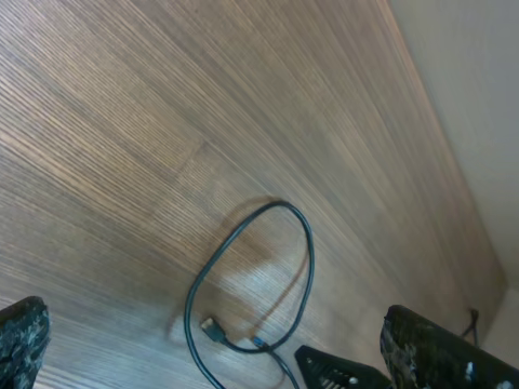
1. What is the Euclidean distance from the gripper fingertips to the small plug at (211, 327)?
Looks like 0.28 metres.
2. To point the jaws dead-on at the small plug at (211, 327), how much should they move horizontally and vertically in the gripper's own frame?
Go 0.01 metres left and 0.20 metres down.
